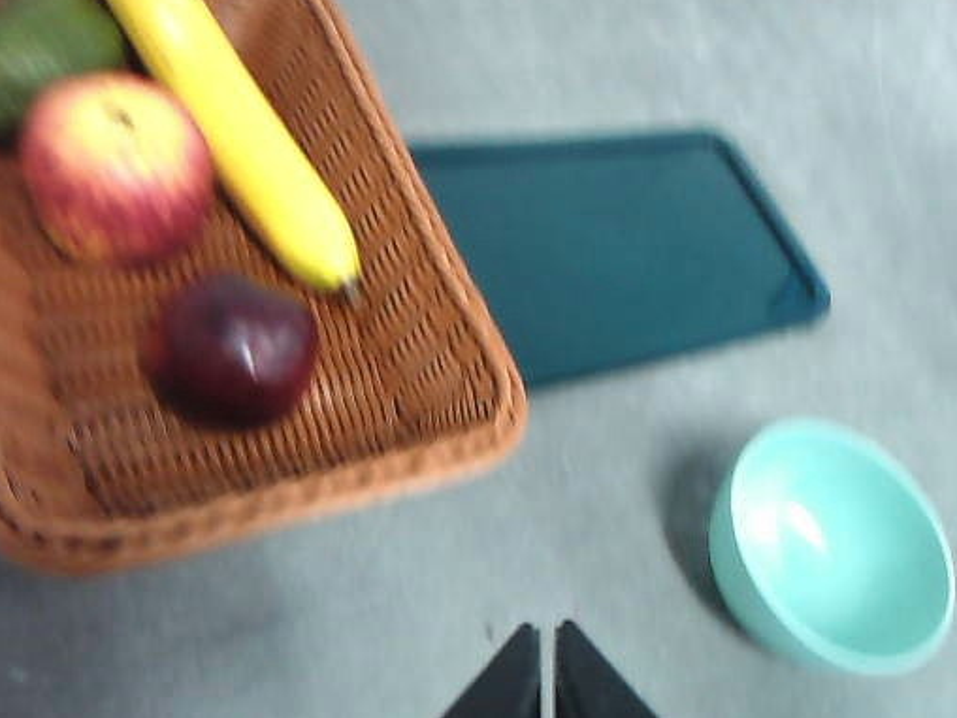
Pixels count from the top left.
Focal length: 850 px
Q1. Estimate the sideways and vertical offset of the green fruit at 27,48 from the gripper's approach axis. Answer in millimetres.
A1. To line the gripper up with the green fruit at 27,48 in its own frame, it should move 210 millimetres left and 99 millimetres up.

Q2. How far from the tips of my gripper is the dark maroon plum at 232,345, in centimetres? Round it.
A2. I estimate 23 centimetres.

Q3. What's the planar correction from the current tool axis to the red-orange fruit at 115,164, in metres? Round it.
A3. The sideways and vertical offset from the gripper's axis to the red-orange fruit at 115,164 is 0.16 metres left and 0.06 metres up.

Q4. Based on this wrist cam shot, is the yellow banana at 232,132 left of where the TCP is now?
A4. yep

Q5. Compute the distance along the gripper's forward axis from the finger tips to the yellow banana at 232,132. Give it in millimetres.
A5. Something like 294 millimetres.

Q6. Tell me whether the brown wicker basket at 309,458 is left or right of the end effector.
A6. It's left for the brown wicker basket at 309,458.

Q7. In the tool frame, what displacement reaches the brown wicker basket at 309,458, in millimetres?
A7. The fingertips will meet the brown wicker basket at 309,458 after a gripper-frame move of 103 millimetres left, 64 millimetres down and 235 millimetres forward.

